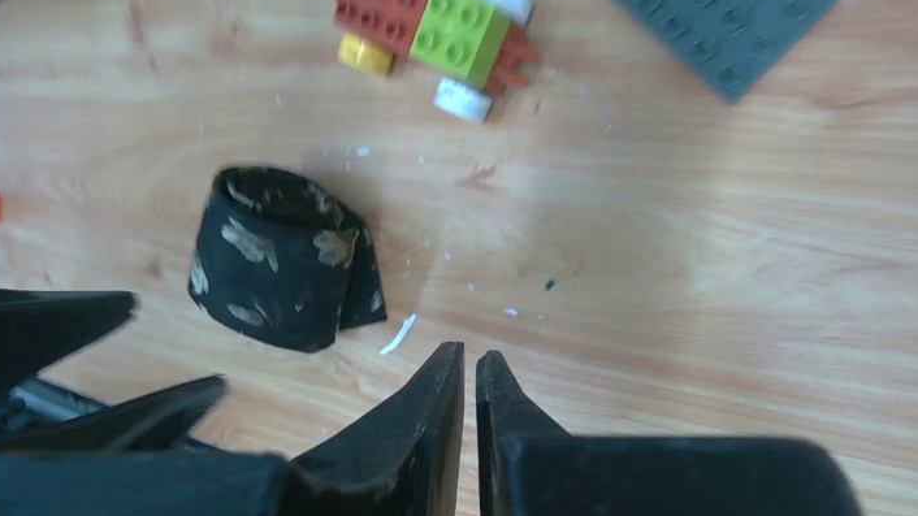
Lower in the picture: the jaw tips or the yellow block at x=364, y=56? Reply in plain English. In the picture, the jaw tips appear lower than the yellow block at x=364, y=56.
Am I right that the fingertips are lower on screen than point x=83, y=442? No.
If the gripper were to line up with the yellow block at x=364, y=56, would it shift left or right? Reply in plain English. The yellow block at x=364, y=56 is positioned to the gripper's left.
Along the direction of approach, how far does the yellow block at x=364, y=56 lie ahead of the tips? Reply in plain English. To be level with the yellow block at x=364, y=56, the gripper must still advance 18.9 centimeters.
